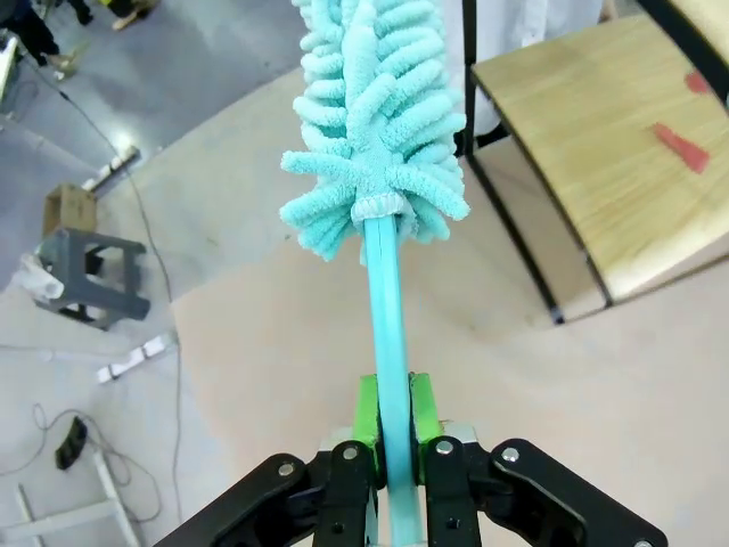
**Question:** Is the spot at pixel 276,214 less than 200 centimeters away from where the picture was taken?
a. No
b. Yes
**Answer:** b. Yes

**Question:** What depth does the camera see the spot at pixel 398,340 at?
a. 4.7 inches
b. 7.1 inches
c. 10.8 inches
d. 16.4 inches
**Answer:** a. 4.7 inches

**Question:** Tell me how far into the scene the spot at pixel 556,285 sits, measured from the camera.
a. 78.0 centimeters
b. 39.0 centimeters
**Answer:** b. 39.0 centimeters

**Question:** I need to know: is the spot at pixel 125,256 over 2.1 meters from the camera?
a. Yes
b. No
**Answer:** b. No

